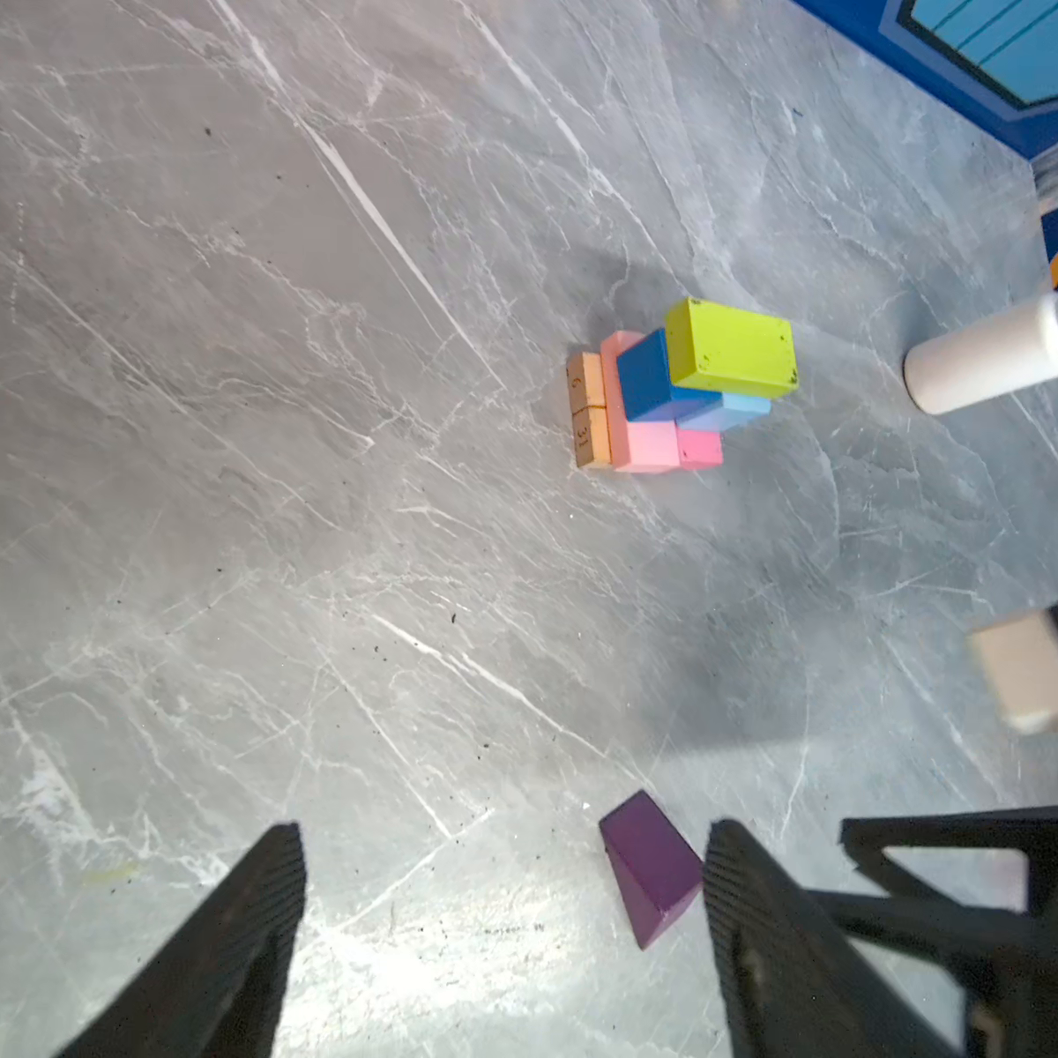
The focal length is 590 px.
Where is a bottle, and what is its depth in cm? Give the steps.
Pixel: (992, 358)
Edge pixels: (1003, 312), (1030, 387)
Span in pixels = sqrt((1030 - 1003)**2 + (387 - 312)**2) = 80 px
Physical span ~ 4.8 cm
Distance from the camera = focal length * physical span / span in pixels = 590 * 4.8 / 80 = 35.4 cm
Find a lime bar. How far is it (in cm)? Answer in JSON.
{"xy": [732, 349], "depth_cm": 24.1}
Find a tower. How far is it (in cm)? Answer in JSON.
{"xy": [681, 389], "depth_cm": 24.6}
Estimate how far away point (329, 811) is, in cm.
21.8
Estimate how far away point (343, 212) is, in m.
0.255
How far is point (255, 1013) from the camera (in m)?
0.080
